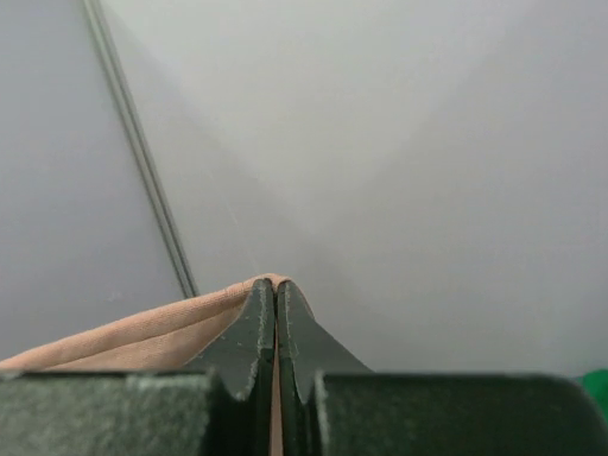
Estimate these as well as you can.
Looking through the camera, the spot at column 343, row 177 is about 81.4 cm away.
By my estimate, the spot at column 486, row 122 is 66.4 cm from the camera.
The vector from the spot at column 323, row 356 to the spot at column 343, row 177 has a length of 73.9 cm.
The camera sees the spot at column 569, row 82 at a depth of 59.9 cm.
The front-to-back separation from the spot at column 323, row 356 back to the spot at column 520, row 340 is 68.6 cm.
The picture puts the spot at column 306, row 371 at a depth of 7.8 cm.
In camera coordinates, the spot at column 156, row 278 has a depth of 108.5 cm.
